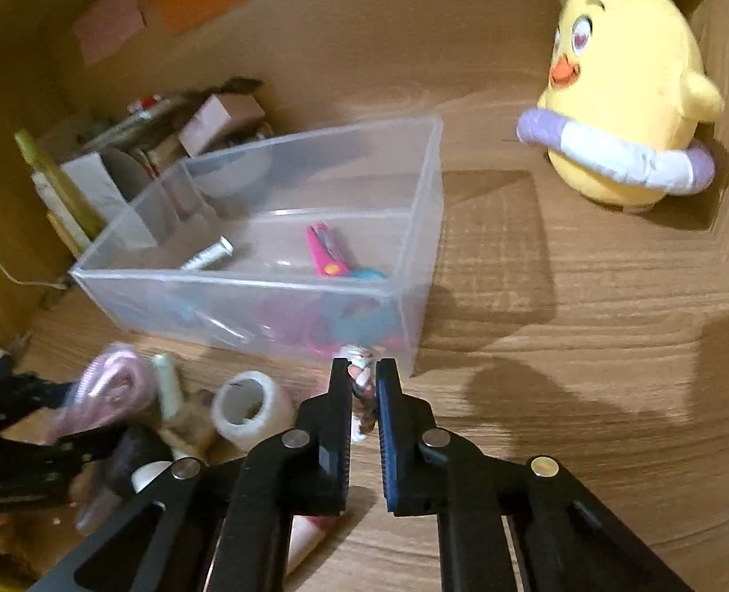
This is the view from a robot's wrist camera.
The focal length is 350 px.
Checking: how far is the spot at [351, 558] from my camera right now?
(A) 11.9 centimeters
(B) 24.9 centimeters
(A) 11.9 centimeters
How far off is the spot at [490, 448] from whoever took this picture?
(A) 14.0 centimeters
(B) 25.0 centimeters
(A) 14.0 centimeters
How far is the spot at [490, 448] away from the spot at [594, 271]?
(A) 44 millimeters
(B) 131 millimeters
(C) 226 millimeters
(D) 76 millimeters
(B) 131 millimeters
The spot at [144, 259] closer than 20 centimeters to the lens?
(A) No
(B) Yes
(A) No
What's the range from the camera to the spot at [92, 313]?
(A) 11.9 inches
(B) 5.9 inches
(A) 11.9 inches
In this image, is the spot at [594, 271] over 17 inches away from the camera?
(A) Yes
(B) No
(B) No
